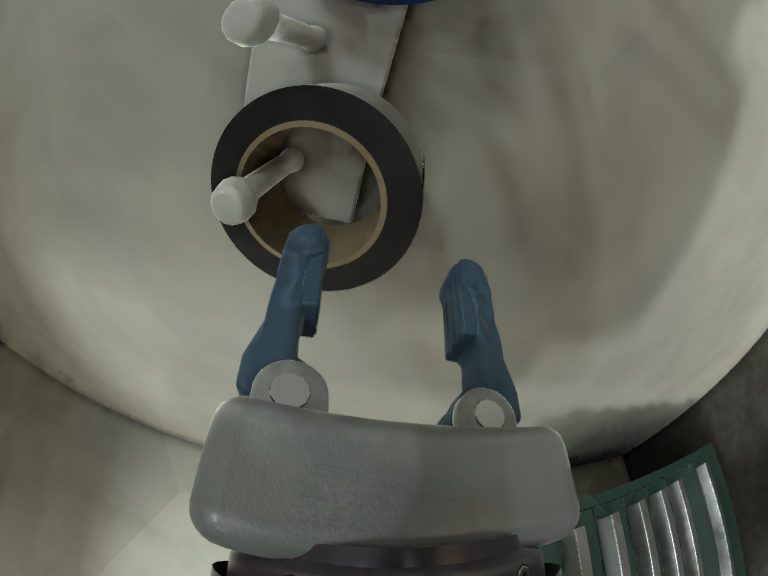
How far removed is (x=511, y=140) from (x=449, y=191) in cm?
6.3

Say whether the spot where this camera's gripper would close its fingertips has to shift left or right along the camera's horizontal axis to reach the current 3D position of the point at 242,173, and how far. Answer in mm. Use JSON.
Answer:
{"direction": "left", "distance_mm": 75}

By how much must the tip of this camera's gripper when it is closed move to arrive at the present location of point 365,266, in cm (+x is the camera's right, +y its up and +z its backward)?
(-1.2, 0.2, -4.1)

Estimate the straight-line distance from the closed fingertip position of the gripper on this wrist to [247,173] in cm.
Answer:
9.3

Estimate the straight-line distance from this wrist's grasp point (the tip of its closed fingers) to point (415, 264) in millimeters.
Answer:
146

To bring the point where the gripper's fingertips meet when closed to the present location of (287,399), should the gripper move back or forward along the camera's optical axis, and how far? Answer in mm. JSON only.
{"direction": "back", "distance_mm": 62}

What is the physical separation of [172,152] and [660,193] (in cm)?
45.5

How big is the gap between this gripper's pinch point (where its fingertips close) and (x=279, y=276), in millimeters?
47

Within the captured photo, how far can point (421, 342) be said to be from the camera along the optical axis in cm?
33.5

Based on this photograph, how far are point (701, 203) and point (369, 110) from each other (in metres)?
0.384

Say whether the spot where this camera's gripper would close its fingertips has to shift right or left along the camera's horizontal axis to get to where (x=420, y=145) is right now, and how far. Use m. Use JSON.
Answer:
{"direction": "right", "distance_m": 0.024}

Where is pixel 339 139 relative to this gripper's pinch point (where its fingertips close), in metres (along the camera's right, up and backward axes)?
(-0.031, 0.087, -0.055)

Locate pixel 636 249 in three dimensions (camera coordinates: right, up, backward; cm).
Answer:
(27.5, 4.2, -24.6)

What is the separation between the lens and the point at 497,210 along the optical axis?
23.0 cm

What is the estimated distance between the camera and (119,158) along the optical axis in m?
0.185

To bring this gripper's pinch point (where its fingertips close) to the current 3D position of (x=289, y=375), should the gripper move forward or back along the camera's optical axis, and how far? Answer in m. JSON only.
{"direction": "back", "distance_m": 0.058}

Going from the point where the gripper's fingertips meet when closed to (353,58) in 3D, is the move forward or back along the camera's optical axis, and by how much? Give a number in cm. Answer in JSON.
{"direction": "forward", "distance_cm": 2.1}

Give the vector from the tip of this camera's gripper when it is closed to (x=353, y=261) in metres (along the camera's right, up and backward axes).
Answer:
(-0.018, 0.005, -0.040)

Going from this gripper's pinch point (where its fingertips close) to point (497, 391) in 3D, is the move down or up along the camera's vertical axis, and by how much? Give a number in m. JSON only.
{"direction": "down", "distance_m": 0.039}

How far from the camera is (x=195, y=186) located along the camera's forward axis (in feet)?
0.698
